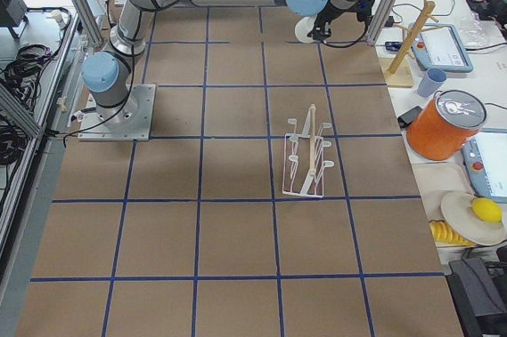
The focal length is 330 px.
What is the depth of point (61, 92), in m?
2.280
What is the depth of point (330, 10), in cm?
79.5
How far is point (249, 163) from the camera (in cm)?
113.1
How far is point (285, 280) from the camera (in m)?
0.938
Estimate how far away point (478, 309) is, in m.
0.895
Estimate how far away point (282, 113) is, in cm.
122.9
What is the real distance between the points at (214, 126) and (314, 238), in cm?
51.8
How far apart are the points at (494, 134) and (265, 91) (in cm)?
86.7
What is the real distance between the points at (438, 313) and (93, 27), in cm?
152.3
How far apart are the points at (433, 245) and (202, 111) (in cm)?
87.7
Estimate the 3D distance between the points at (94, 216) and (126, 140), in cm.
29.0
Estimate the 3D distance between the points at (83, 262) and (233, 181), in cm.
51.4
